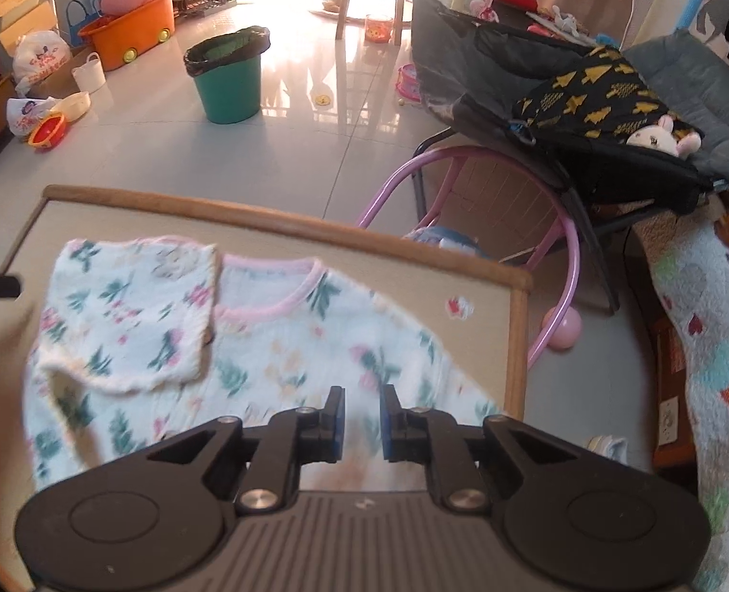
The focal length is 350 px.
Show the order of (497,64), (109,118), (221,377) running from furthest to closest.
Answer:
(109,118) → (497,64) → (221,377)

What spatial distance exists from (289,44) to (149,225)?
161.6 centimetres

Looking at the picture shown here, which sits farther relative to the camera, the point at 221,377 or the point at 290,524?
the point at 221,377

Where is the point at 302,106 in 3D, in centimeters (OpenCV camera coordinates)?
(-21.3, -66.0, 109.9)

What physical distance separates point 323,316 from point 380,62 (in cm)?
151.3

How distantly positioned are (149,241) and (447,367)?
0.245 metres

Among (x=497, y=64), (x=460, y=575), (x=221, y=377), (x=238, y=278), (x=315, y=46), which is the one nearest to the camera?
(x=460, y=575)

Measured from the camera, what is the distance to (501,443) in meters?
0.072

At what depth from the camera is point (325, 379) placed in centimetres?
21.3

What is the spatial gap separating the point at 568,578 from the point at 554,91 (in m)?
0.920

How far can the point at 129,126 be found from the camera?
103.2 cm

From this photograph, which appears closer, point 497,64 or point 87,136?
point 497,64

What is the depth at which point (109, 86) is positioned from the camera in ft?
3.928

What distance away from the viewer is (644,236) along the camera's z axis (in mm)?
710

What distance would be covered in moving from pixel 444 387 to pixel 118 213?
1.036 feet

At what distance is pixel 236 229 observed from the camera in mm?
268

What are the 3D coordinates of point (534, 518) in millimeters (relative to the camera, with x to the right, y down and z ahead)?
(28, 36, 45)

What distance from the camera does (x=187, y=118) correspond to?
104.8 cm

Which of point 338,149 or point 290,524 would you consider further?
point 338,149

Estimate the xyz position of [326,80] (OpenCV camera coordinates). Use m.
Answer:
(-0.145, -0.844, 1.204)

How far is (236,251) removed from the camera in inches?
10.19

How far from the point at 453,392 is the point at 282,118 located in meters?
1.114

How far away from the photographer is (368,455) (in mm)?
193
